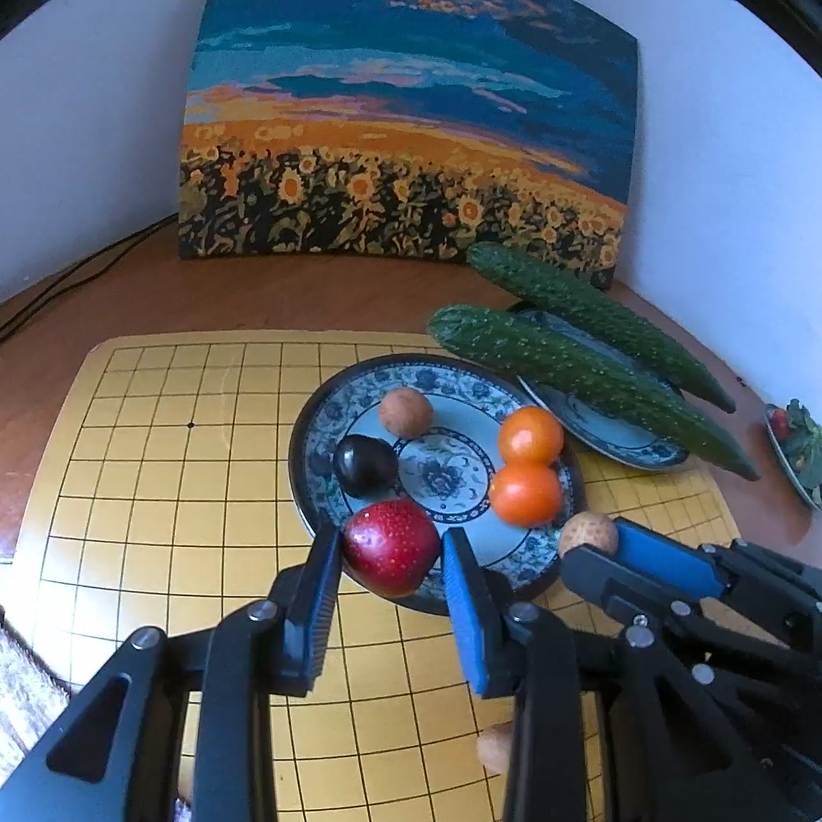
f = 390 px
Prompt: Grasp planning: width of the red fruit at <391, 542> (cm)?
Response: about 2.9 centimeters

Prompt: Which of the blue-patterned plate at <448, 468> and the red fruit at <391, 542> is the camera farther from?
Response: the blue-patterned plate

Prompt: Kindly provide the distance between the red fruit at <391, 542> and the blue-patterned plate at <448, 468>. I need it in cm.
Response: about 9.0 centimeters

